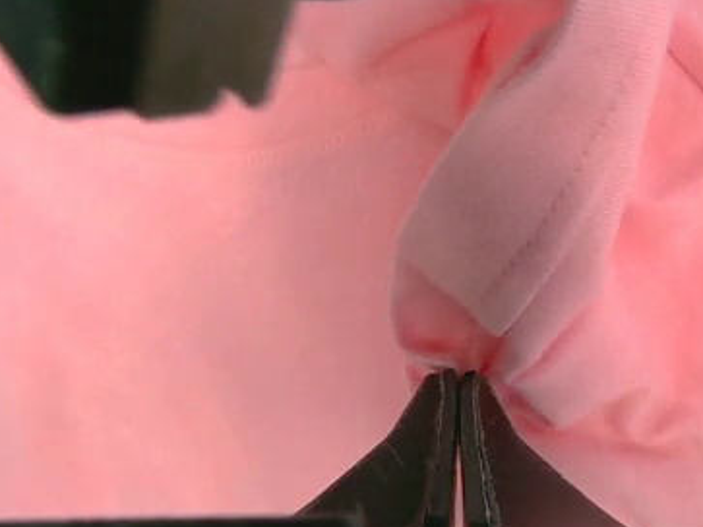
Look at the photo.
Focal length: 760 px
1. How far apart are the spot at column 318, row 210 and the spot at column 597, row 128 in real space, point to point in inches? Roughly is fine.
roughly 3 inches
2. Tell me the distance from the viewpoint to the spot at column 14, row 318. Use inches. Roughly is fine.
roughly 8 inches
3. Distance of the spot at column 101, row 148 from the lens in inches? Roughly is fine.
roughly 8 inches
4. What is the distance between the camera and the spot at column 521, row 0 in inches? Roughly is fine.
roughly 5 inches
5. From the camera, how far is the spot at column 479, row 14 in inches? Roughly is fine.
roughly 6 inches
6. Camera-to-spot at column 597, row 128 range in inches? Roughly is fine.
roughly 5 inches
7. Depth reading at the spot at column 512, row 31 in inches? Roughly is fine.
roughly 6 inches
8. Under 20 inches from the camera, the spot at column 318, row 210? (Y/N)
Y
